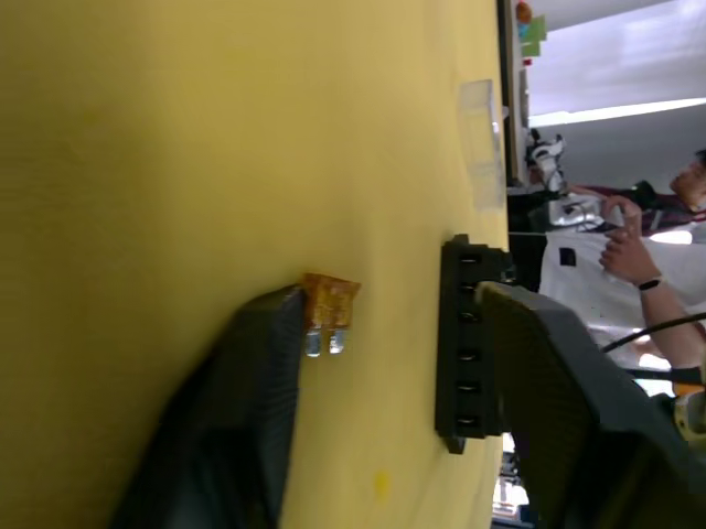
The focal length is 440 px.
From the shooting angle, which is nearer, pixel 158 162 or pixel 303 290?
pixel 158 162

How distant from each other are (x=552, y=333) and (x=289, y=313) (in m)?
0.043

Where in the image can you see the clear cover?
(479, 142)

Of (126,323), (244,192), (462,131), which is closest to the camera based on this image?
(126,323)

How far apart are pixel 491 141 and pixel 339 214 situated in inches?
8.05

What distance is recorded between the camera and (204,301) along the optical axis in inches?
2.83

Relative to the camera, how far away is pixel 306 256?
0.326 ft

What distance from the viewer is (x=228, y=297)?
0.077m

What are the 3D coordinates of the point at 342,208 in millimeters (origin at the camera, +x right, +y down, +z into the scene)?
(-2, -14, 114)

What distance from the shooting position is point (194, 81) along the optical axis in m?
0.070

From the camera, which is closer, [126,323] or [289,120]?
[126,323]

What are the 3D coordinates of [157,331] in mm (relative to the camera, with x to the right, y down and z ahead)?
(-29, 10, 64)

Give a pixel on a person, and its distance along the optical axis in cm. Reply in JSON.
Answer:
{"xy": [639, 241], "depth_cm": 93.9}

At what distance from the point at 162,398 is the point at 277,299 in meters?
0.025

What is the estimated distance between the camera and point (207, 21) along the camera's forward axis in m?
0.073

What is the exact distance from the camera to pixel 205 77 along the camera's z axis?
0.072 metres

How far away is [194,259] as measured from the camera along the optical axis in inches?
2.76

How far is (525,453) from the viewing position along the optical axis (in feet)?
0.239

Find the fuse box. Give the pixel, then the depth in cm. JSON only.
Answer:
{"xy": [470, 343], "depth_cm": 20.1}
